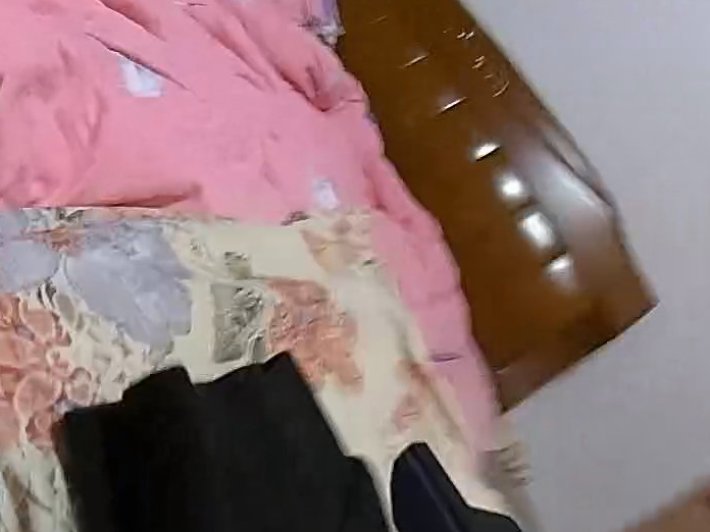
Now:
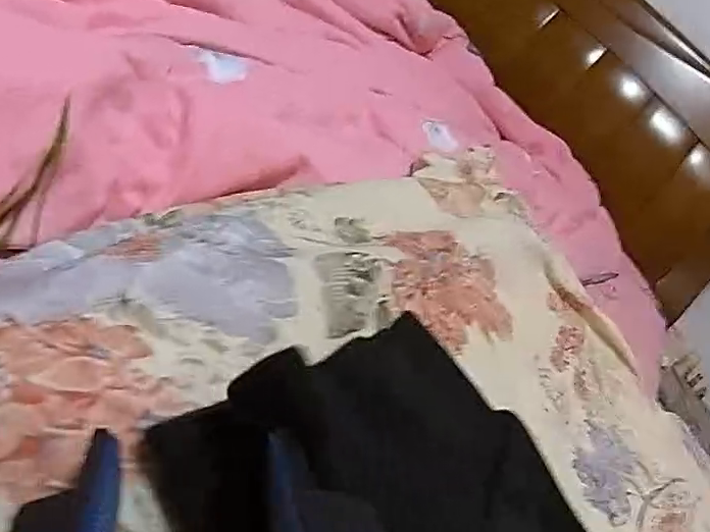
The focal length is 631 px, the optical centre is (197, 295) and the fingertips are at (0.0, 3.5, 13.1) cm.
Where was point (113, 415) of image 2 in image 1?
[35, 394]
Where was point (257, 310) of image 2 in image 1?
[159, 322]
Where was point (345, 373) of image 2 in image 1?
[234, 396]
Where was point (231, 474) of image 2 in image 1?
[118, 470]
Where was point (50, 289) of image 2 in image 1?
out of view
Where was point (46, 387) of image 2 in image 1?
out of view
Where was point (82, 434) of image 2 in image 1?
[7, 406]
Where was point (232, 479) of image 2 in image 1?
[119, 475]
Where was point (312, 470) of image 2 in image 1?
[195, 479]
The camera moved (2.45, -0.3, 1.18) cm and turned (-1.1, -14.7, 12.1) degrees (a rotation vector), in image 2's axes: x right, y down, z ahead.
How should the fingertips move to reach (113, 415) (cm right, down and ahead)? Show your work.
Match in image 1: (35, 394)
Lens distortion: small
With the camera's turn undone = (35, 394) rotated by (1.1, 14.7, -12.1) degrees = (222, 393)
Disparity in x = 222 - 113 = 109 px
Pixels from centre = 222 - 197 = 25 px
Depth = (focal length * move right - pixels from centre * move ahead) / disparity = (631 * 2.45 - 25 * 1.18) / 109 = (1545.95 - 29.5) / 109 = 1516.45 / 109 = 13.9 cm
Right of the camera = (x - centre x) * depth / focal length = (113 - 197) * 13.9 / 631 = -1.9 cm
Down from the camera = (y - centre y) * depth / focal length = (415 - 295) * 13.9 / 631 = 2.6 cm
Offset = (right, down, depth) - fingertips = (-1.9, 2.6, 13.9) - (0.0, 3.5, 13.1) = (-1.9, -0.9, 0.8) cm
If I closed now, would that point be between the fingertips? maybe
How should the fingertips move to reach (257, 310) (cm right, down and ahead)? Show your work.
Match in image 1: (159, 322)
Lens distortion: small
With the camera's turn undone = (159, 322) rotated by (1.1, 14.7, -12.1) degrees = (327, 300)
Disparity in x = 327 - 257 = 70 px
Pixels from centre = 327 - 197 = 130 px
Depth = (focal length * move right - pixels from centre * move ahead) / disparity = (631 * 2.45 - 130 * 1.18) / 70 = (1545.95 - 153.4) / 70 = 1392.55 / 70 = 19.9 cm
Right of the camera = (x - centre x) * depth / focal length = (257 - 197) * 19.9 / 631 = 1.9 cm
Down from the camera = (y - centre y) * depth / focal length = (310 - 295) * 19.9 / 631 = 0.5 cm
Offset = (right, down, depth) - fingertips = (1.9, 0.5, 19.9) - (0.0, 3.5, 13.1) = (1.9, -3.0, 6.8) cm
If I closed now, would that point be between the fingertips? no
